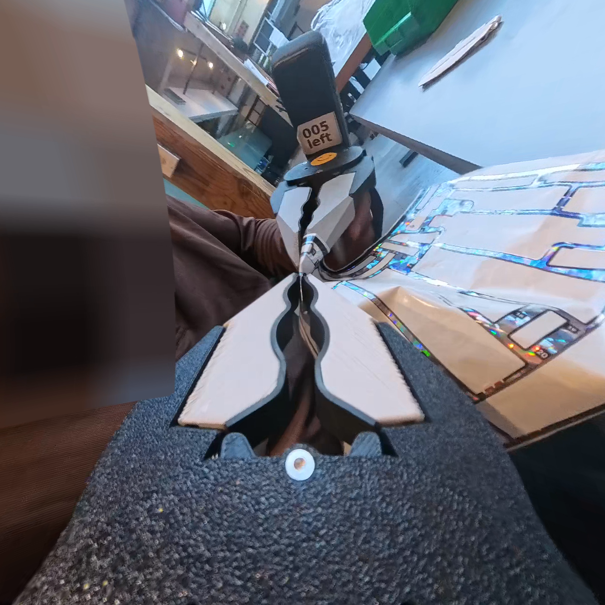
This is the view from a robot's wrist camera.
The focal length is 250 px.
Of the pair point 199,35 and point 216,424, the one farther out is point 199,35.
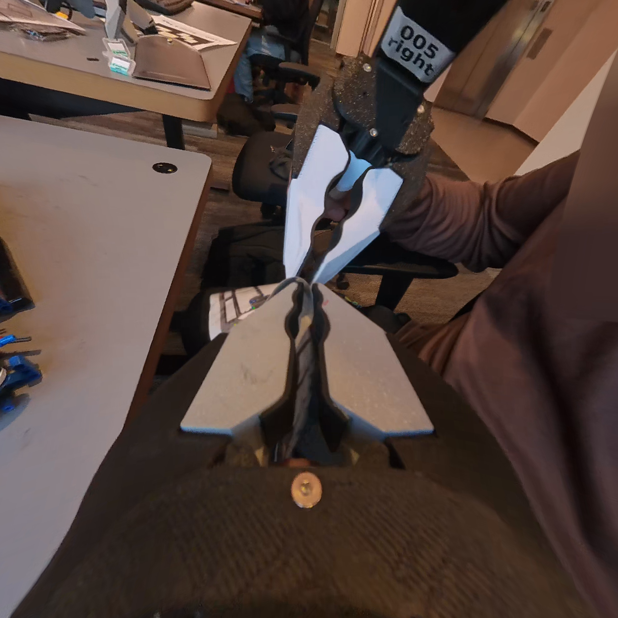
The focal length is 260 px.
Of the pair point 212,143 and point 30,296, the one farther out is point 212,143.
